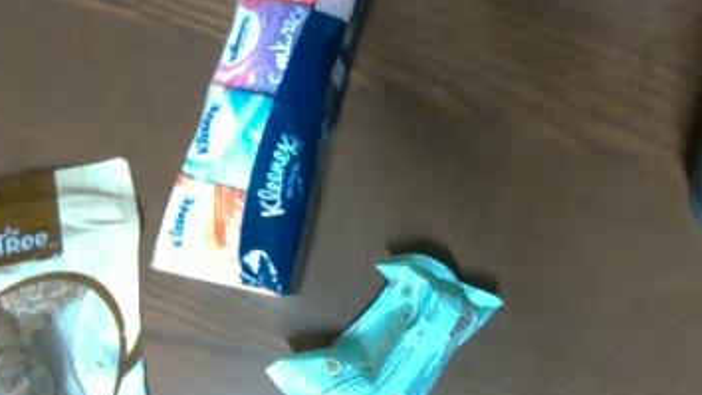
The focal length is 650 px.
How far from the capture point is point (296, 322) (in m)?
0.391

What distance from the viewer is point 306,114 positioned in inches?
14.03

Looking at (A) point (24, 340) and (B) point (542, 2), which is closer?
(A) point (24, 340)

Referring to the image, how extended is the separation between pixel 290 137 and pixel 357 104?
0.078 meters

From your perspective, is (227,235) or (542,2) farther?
(542,2)

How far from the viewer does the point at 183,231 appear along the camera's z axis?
348 mm

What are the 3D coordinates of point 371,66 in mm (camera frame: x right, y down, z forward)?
(13, -82, 419)

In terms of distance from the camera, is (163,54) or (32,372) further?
(163,54)

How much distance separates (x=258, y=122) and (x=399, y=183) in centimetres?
10.1

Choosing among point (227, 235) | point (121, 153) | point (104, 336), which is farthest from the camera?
point (121, 153)

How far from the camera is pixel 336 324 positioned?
390 mm

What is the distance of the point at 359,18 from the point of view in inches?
16.45

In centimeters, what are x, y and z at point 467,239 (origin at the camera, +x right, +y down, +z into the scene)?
(7.2, 2.6, 39.7)

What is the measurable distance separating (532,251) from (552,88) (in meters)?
0.104

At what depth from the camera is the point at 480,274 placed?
0.393m

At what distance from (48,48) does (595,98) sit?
0.352 metres

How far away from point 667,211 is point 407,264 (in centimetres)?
17.0

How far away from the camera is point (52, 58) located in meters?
0.428

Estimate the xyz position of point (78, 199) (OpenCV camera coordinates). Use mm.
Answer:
(-166, 2, 395)

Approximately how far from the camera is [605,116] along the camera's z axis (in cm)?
40.7

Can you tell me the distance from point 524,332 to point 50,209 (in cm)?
29.5

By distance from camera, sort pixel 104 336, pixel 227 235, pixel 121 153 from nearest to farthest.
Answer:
pixel 227 235 → pixel 104 336 → pixel 121 153

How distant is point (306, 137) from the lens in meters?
0.357
